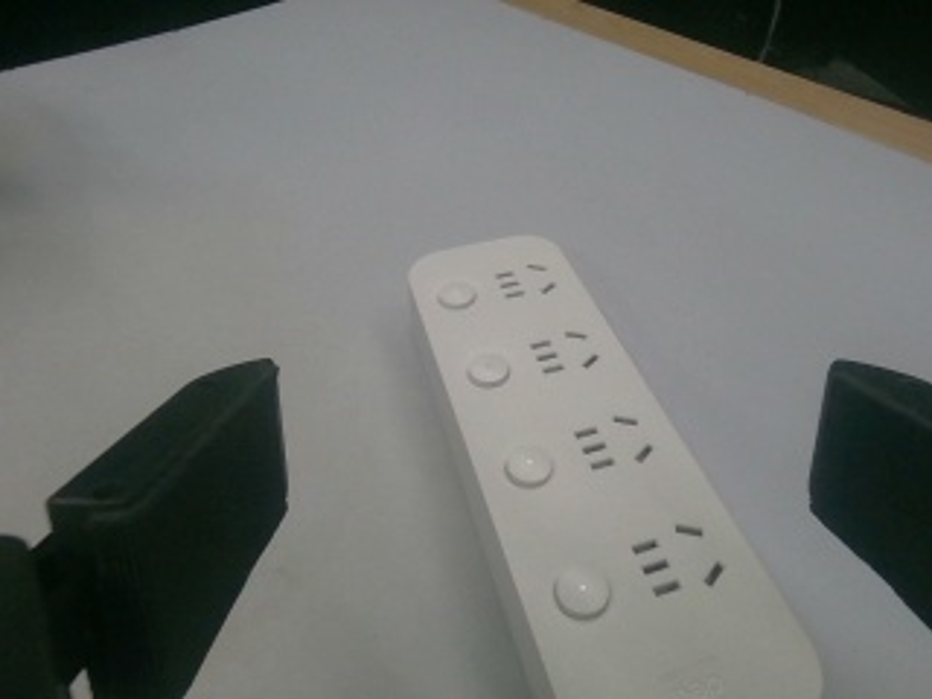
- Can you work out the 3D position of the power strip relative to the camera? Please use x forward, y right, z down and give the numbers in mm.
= (166, 46, 70)
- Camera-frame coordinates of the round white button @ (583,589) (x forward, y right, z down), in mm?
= (170, 29, 65)
